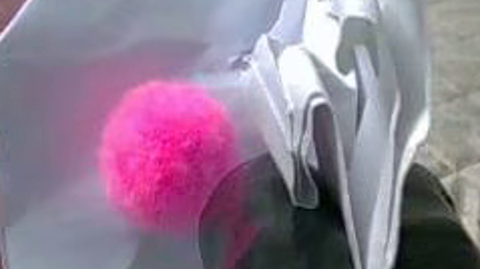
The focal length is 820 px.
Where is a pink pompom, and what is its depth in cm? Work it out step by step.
Location: (163, 149)
Endpoints: (123, 210), (205, 91)
Apparent span = sqrt((205 - 123)^2 + (210 - 91)^2) = 145 px
Actual span: about 2.0 cm
Depth = focal length * actual span / apparent span = 820 * 2.0 / 145 = 11.3 cm
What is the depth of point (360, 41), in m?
0.089
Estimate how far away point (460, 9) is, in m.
0.977
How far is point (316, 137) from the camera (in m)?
0.085
